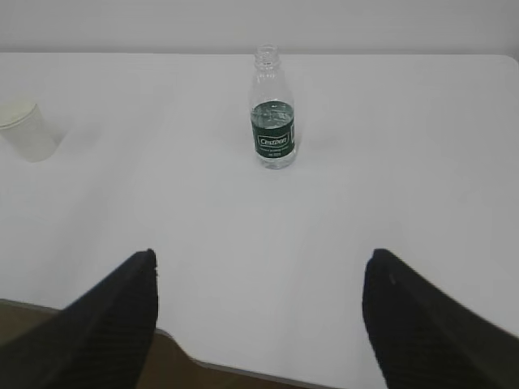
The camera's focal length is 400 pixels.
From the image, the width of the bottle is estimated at 5.5 centimeters.
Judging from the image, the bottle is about 17.3 centimeters long.
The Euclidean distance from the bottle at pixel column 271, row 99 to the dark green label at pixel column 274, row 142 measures 5.9 centimeters.
